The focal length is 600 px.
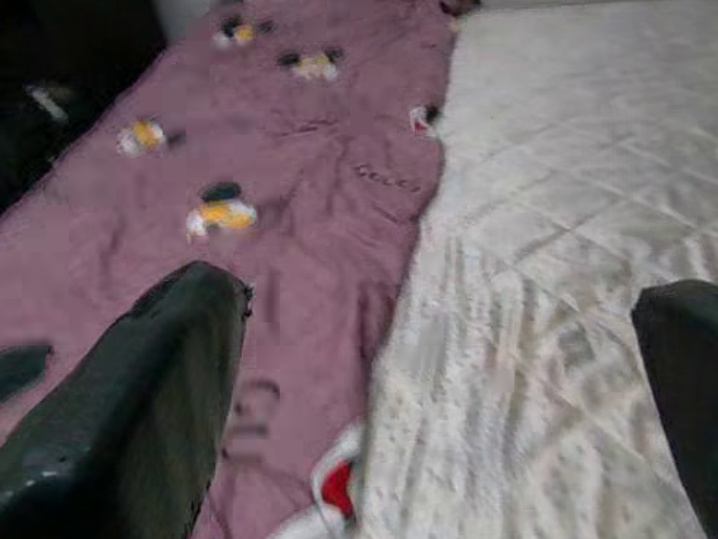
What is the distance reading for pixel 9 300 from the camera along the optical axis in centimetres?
76.0

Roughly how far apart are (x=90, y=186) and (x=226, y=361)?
3.103ft

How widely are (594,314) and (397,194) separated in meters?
0.30

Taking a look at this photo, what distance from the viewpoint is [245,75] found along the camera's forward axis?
1.14 metres

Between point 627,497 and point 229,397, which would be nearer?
point 229,397

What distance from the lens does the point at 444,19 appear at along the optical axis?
1219mm

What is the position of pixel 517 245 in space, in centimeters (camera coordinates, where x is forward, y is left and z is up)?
(68.9, -18.4, 2.7)

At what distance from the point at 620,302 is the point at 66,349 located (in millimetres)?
580

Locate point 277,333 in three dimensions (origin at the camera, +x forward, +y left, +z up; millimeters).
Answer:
(611, 81, -65)

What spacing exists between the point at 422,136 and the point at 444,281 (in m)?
0.29

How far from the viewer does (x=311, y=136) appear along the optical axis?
930 millimetres

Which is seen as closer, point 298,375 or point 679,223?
point 298,375

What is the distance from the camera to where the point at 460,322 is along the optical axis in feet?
2.01

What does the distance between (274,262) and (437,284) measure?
0.19 meters

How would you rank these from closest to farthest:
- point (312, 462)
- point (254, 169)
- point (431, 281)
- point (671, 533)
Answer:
point (671, 533) < point (312, 462) < point (431, 281) < point (254, 169)

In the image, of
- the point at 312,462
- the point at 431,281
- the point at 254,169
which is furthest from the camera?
the point at 254,169

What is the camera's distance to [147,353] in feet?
0.23

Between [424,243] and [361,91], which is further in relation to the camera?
[361,91]

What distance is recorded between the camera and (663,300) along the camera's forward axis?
9.2 cm

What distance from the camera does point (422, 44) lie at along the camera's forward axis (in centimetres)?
113.7

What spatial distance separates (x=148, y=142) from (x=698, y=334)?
104.2cm

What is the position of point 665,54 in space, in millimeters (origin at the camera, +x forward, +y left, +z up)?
(1002, -525, 367)

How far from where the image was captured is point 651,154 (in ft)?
2.58
